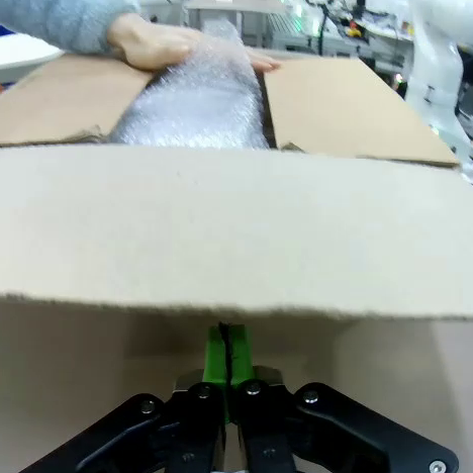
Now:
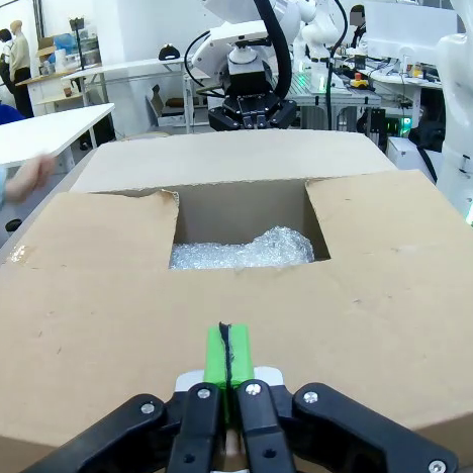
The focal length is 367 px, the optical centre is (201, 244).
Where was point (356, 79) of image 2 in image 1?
[351, 28]
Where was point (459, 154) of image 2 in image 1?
[425, 85]
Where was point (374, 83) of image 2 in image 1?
[370, 36]
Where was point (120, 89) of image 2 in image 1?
hidden
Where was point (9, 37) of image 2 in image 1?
out of view
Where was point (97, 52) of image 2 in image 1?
out of view
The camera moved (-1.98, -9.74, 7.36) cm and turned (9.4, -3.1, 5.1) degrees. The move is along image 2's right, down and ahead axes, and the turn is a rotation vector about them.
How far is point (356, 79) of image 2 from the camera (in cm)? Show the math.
In image 1: (351, 28)
Lens distortion: too large to triangulate
Estimated depth ~ 204.7 cm
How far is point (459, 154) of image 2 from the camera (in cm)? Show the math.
In image 1: (425, 85)
Lens distortion: too large to triangulate
Estimated depth ~ 54.0 cm
